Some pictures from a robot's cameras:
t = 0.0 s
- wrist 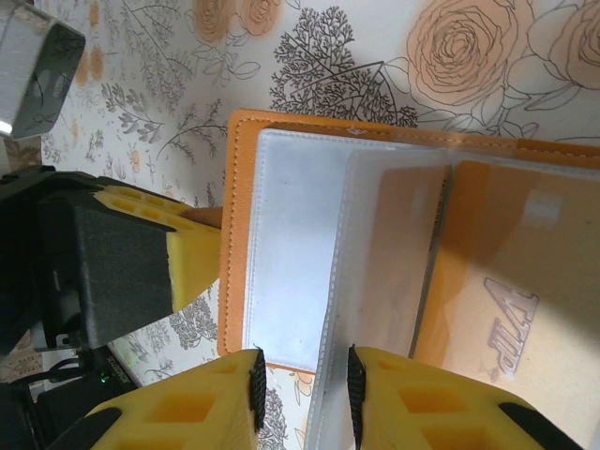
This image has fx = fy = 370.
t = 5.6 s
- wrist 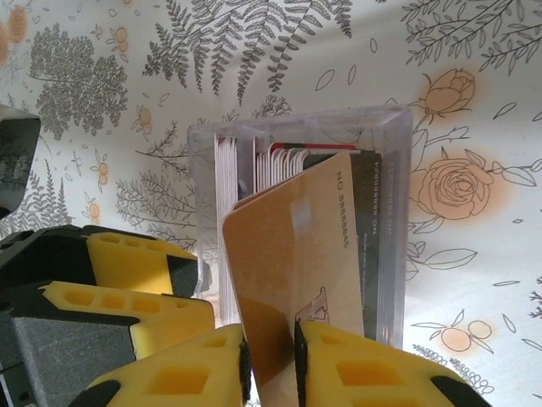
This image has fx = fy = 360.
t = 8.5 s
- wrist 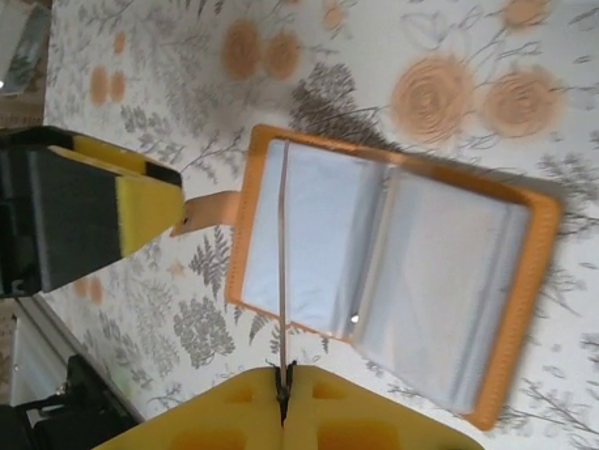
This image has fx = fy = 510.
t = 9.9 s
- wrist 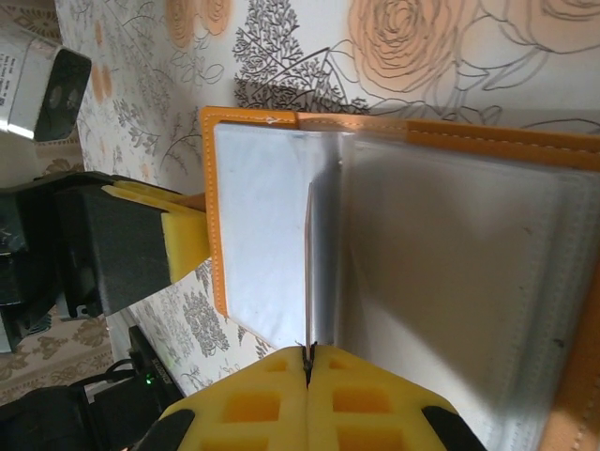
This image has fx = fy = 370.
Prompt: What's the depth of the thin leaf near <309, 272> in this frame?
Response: 12.5 cm.

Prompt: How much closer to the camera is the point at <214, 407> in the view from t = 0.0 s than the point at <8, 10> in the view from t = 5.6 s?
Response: 24.7 cm.

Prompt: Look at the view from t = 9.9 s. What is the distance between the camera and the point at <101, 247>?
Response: 16.3 cm.

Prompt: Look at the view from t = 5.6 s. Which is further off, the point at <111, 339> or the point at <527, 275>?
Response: The point at <527, 275>.

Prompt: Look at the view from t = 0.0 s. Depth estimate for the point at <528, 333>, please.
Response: 10.7 cm.

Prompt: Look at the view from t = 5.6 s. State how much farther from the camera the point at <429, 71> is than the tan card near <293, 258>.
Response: 5.2 cm.

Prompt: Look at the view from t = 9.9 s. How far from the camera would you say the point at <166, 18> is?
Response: 20.9 cm.

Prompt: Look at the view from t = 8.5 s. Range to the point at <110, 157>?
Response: 26.7 cm.

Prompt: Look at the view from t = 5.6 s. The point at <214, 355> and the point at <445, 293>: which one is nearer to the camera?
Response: The point at <214, 355>.

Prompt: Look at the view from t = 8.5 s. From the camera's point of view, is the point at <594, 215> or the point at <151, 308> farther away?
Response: The point at <151, 308>.

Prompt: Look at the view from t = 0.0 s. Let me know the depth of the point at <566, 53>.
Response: 10.4 cm.

